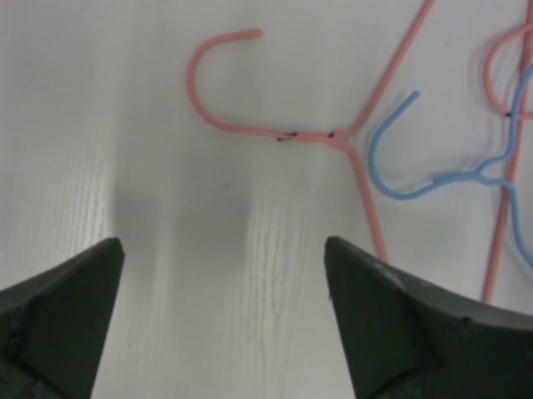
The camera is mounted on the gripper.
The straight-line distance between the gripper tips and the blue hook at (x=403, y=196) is 5 in.
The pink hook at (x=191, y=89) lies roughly 4 in from the fingertips.
